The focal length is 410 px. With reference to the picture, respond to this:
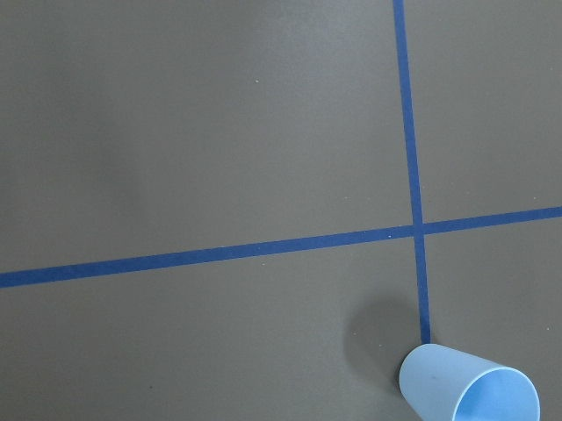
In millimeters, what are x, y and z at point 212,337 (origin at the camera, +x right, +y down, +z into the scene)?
(-52, 95, 310)

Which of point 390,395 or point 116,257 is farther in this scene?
point 390,395

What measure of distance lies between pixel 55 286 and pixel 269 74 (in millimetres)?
218

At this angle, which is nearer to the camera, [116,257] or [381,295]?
[116,257]

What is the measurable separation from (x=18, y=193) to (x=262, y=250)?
0.570 ft

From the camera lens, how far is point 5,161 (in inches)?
10.62

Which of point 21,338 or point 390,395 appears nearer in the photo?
point 21,338

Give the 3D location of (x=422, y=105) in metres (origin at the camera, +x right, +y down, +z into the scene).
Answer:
(0.122, -0.092, 0.352)

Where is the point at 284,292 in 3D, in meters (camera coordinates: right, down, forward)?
(0.002, 0.064, 0.324)

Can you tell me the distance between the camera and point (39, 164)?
0.903 ft

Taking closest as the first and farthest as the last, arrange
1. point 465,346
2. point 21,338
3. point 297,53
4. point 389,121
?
point 21,338 → point 297,53 → point 389,121 → point 465,346

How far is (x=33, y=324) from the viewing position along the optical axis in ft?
0.909

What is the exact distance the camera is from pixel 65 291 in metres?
0.282

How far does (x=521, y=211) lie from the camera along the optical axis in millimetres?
384

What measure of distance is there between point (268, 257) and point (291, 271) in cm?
2.2

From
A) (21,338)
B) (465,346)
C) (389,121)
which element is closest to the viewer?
(21,338)

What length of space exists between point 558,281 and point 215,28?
393mm

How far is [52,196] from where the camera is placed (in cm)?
27.8

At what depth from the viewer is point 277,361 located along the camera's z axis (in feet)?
1.063

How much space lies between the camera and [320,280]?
33.2 centimetres

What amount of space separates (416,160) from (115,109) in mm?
244

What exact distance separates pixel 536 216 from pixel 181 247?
0.332 metres

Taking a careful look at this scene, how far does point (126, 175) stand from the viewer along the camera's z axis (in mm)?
290
